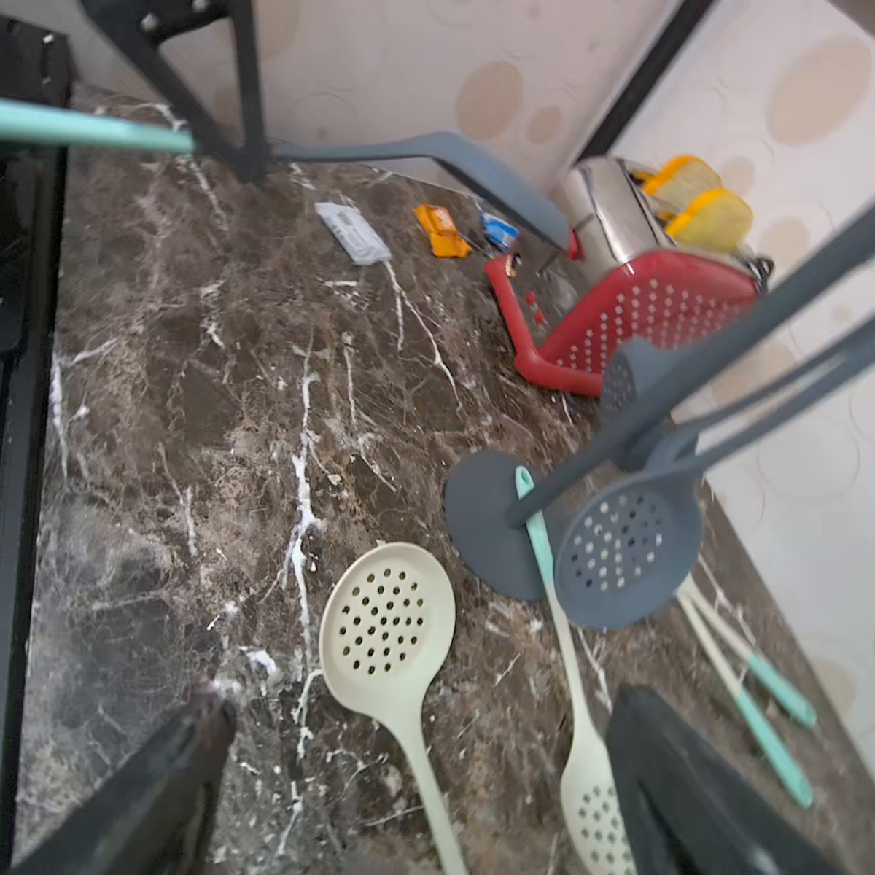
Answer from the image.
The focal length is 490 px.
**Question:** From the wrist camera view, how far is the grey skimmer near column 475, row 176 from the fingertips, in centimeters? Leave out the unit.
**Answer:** 23.4

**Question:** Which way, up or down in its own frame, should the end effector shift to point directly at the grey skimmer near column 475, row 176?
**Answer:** up

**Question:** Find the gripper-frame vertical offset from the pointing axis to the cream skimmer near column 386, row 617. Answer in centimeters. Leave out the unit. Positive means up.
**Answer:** -16.7

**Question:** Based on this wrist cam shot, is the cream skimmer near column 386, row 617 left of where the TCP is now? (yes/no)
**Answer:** Yes.

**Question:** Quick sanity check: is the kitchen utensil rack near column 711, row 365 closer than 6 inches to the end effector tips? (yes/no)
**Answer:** No.

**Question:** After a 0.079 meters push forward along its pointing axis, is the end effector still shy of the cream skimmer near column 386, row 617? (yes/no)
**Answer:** Yes.

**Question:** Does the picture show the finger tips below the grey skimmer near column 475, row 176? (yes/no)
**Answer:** Yes.

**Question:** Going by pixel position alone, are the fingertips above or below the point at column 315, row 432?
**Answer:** Below.

